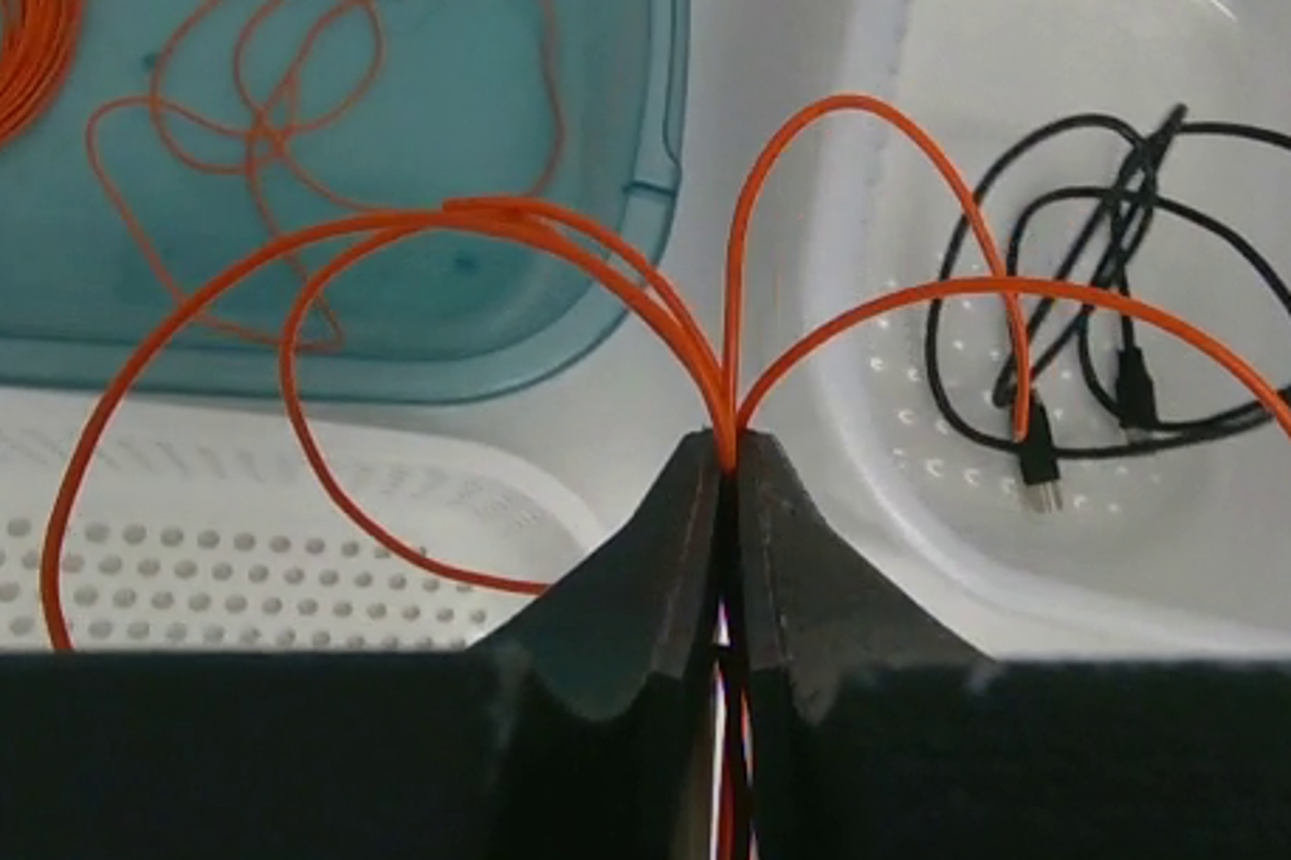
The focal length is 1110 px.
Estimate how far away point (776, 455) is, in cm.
13.3
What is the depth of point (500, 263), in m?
0.433
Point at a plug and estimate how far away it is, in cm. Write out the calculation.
Position in the image: (1134, 393)
Opposite edges: (1135, 348), (1135, 432)
Apparent span = 432 - 348 = 84 px
Real span ≈ 3.8 cm
Depth = focal length × real span / apparent span = 1110 × 3.8 / 84 = 50.2 cm
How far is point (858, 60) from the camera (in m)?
0.323
